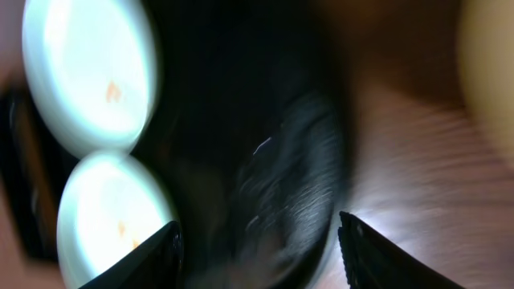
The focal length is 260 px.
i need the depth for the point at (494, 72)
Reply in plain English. The point at (494, 72) is at a depth of 13.1cm.
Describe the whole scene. A blurry close-up shows two white rounded shapes with small orange spots on the left, next to a large, shiny black object. A brown surface and part of a yellowish-tan object are on the right. Two dark gripper fingers reach in from the bottom edge.
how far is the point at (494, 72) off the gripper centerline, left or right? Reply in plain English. The side-to-side move that centers the gripper on the point at (494, 72) is 12.1cm to the right.
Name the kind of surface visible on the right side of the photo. A brown, wood-like surface
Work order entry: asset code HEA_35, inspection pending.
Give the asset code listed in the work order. The asset code is HEA_35.
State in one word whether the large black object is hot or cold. Unknown
